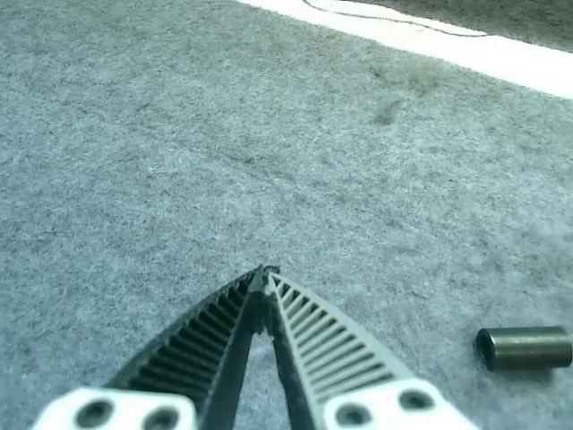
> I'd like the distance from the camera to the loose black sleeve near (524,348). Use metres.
0.175 m.
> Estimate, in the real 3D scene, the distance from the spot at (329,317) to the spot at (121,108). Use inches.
9.2 in.
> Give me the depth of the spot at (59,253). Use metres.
0.219 m.
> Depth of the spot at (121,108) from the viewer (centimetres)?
27.6 cm.
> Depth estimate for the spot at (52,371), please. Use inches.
7.3 in.
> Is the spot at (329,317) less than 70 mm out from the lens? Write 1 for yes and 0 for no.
0
